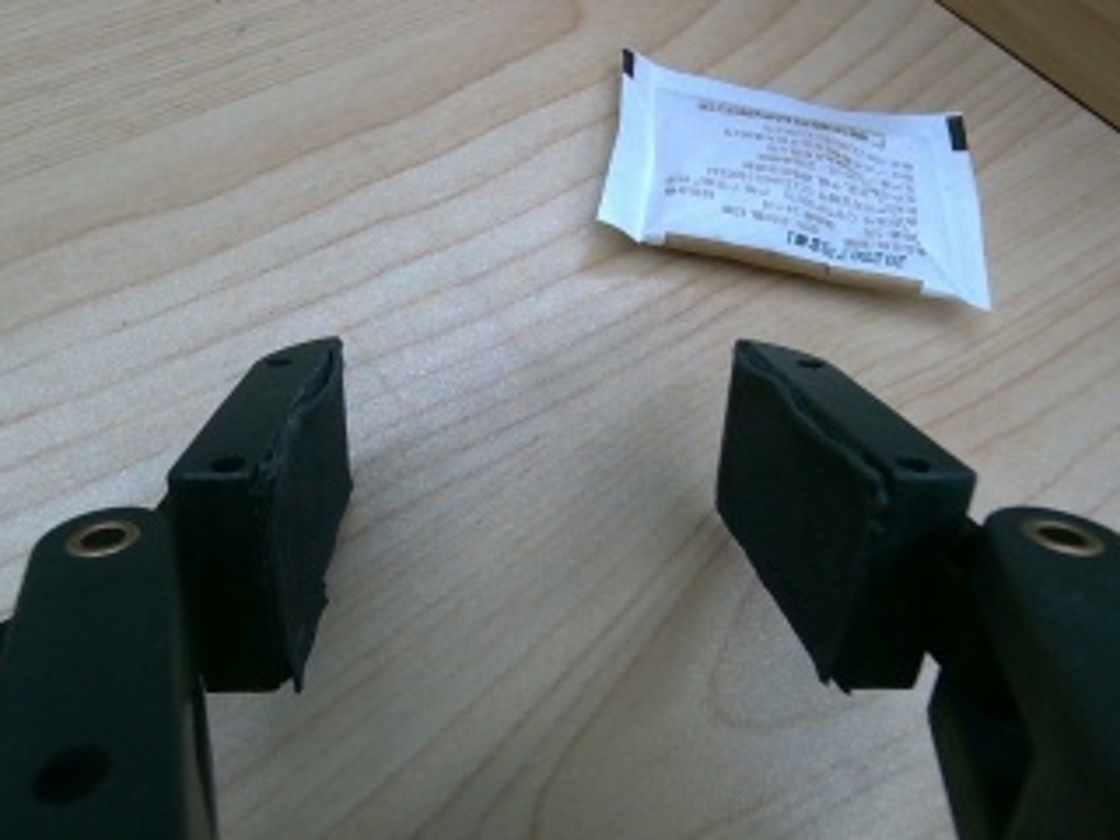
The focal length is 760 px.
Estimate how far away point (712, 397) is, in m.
0.117
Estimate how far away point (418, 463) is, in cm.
10.8
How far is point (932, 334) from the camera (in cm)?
12.7
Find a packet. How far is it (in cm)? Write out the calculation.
Position in the image: (789, 183)
Edge pixels: (617, 143), (978, 215)
Apparent size = sqrt((978 - 617)**2 + (215 - 143)**2) = 368 px
Physical size ~ 6.6 cm
Distance from the camera = focal length * physical size / apparent size = 760 * 6.6 / 368 = 13.6 cm
